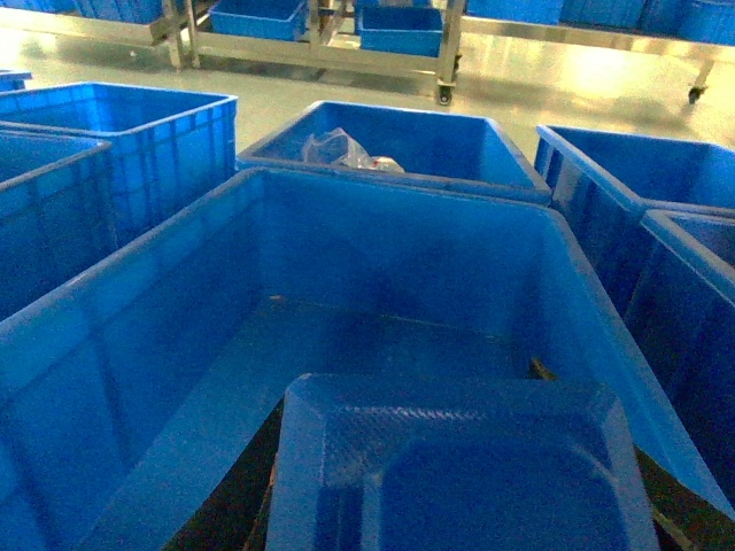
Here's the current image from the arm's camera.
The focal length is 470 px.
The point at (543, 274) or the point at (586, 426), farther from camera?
The point at (543, 274)
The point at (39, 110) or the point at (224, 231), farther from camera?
The point at (39, 110)
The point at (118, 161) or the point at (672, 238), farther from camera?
The point at (118, 161)
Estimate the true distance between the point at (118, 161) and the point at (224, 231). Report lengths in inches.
10.1 in
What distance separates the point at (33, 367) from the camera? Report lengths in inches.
9.1 in
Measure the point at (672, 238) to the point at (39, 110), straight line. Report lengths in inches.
38.6 in
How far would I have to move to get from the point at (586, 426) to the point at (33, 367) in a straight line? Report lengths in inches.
10.4 in
